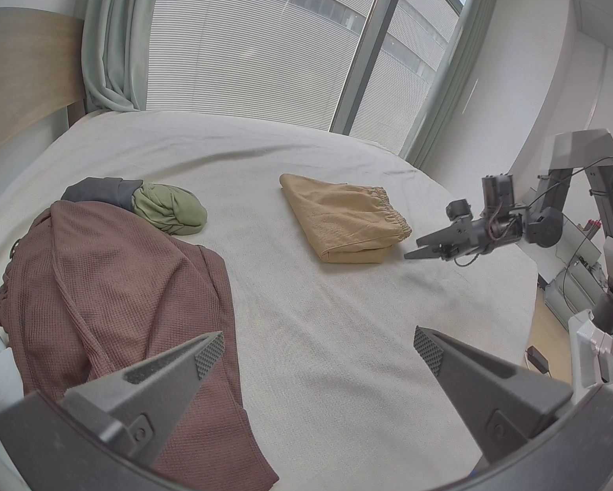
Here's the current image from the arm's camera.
1. Please report the distance between the lens and the point at (167, 128).
about 23.5 inches
2. Please report the distance between the lens and the point at (208, 346).
about 3.2 inches
3. Please report the distance between the lens and the point at (358, 388).
about 7.9 inches
4. Please report the distance between the lens and the point at (207, 351).
about 3.1 inches
5. Please report the distance between the lens and the point at (257, 211).
about 15.1 inches
6. Please report the distance between the lens and the point at (244, 326).
about 8.9 inches
7. Compute the depth of the point at (151, 334) in camera coordinates.
about 6.1 inches
